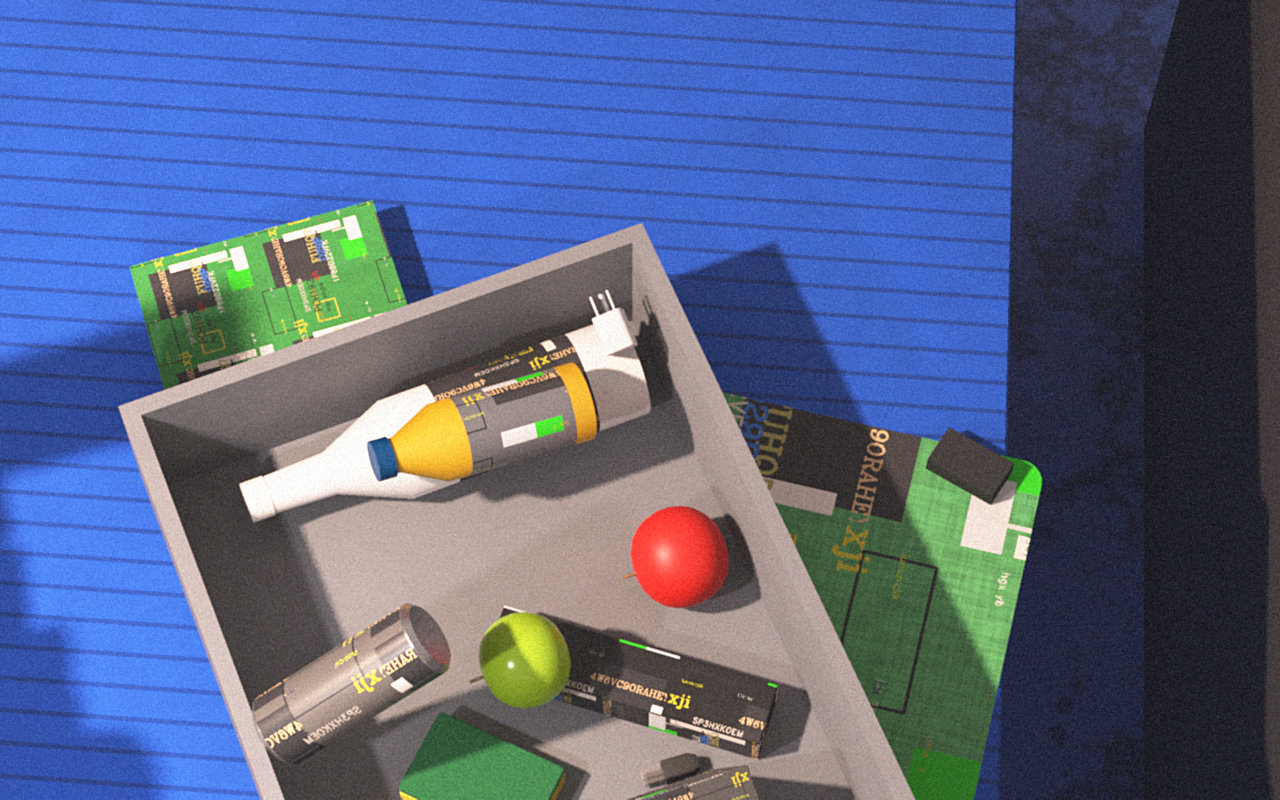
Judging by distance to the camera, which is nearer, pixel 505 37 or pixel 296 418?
pixel 296 418

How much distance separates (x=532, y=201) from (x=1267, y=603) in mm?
681

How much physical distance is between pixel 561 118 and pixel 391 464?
400 millimetres

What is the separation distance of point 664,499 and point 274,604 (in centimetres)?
29.6

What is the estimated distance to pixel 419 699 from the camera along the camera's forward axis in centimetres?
217.1

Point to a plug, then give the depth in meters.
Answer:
[613, 327], 2.185 meters

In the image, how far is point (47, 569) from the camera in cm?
222.0

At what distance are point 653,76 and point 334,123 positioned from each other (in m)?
0.256

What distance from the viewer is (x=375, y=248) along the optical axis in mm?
2310

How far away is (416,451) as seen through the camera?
2.126 metres

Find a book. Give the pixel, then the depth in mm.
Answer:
(265, 291), 2293 mm

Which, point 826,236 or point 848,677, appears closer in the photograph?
point 848,677

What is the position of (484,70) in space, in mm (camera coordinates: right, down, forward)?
(-124, -263, 2422)

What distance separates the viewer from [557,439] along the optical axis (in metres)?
2.152

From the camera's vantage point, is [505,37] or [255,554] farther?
[505,37]

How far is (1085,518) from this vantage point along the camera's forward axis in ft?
10.636

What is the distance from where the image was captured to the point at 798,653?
2.149 m

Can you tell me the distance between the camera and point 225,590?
7.249ft

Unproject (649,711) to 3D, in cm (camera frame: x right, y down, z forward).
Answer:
(0.7, 21.9, 213.2)
